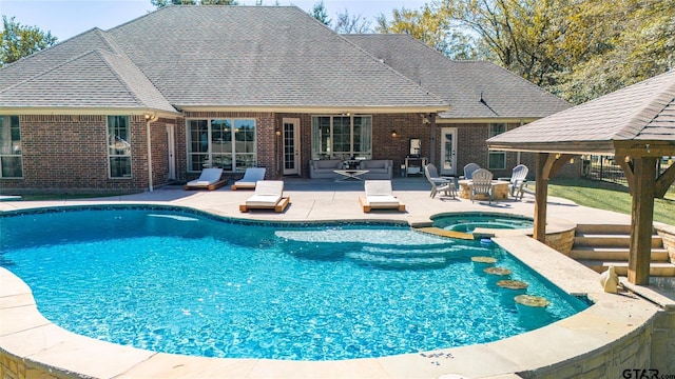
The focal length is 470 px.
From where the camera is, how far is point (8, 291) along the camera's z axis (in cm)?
595

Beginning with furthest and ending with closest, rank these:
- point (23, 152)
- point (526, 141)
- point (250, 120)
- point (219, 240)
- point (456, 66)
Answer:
point (456, 66), point (250, 120), point (23, 152), point (219, 240), point (526, 141)

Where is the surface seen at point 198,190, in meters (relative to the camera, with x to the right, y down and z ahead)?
(-4.68, 0.02, 15.84)

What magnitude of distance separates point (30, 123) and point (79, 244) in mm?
7732

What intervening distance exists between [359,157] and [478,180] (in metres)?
7.54

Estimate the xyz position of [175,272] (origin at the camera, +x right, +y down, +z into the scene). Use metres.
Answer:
(-2.71, 1.38, 7.84)

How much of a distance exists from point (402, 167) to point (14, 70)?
49.4 feet

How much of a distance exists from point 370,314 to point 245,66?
50.0ft

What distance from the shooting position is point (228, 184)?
1756 cm

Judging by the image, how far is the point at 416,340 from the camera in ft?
17.6

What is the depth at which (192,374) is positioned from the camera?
153 inches

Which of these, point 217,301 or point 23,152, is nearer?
point 217,301

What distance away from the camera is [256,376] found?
3854mm

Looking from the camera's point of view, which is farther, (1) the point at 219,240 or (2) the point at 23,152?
(2) the point at 23,152

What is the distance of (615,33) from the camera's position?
18.7m

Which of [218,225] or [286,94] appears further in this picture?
[286,94]

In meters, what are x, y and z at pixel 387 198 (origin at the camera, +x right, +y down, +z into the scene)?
(1.32, 0.24, 12.39)

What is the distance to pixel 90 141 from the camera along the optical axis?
14977mm

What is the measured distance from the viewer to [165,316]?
5.98 meters

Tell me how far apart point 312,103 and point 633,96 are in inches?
448

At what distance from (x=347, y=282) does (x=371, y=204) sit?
464cm

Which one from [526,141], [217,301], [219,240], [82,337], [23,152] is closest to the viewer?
[82,337]

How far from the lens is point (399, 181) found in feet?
58.6
